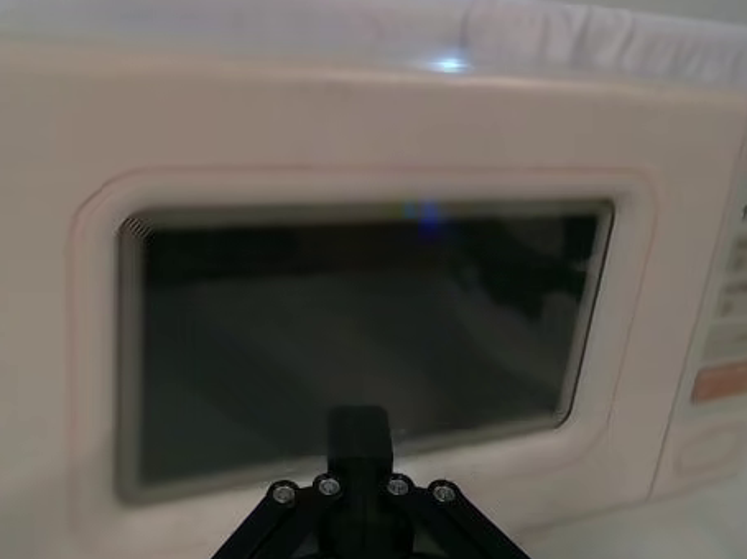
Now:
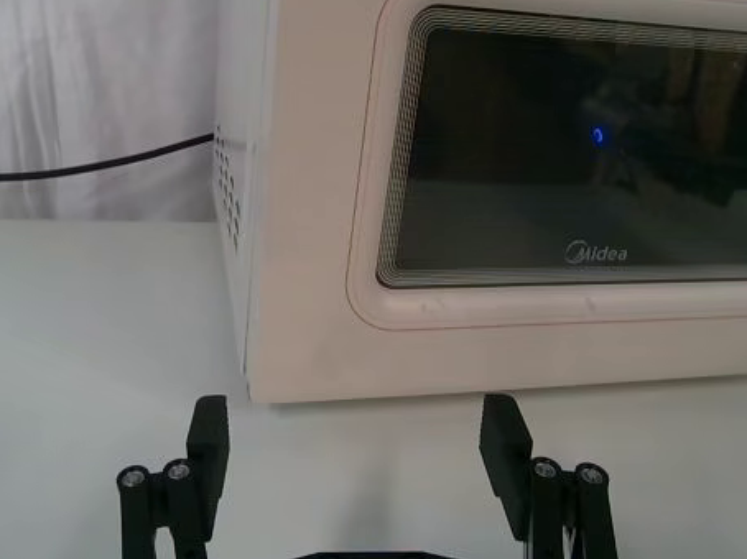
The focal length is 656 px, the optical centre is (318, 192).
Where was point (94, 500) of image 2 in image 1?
out of view
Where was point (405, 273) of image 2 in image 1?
[154, 484]
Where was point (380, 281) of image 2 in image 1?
[122, 499]
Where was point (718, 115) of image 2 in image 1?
[484, 279]
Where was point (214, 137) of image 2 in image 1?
hidden
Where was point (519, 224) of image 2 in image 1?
[282, 415]
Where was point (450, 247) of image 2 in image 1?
[204, 450]
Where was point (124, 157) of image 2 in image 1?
out of view
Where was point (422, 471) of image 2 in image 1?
out of view
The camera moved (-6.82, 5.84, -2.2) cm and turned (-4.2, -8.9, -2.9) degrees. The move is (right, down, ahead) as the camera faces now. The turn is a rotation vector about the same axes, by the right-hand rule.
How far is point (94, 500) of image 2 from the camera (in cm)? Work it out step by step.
Match in image 1: out of view, so can't triangulate
Depth by eye ≈ 26.5 cm
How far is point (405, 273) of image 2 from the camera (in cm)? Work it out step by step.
Match in image 1: (154, 484)
Lens distortion: small
With the camera's turn undone = (154, 484) rotated by (4.2, 8.9, 2.9) degrees = (250, 416)
Disparity in x = 250 - 405 = -155 px
Pixels from centre = 250 - 318 = -68 px
Depth = (focal length × move right - pixels from centre × move ahead) / disparity = (656 × (-6.82) - (-68) × (-2.2)) / (-155) = (-4473.92 - 149.6) / (-155) = -4623.52 / (-155) = 29.8 cm
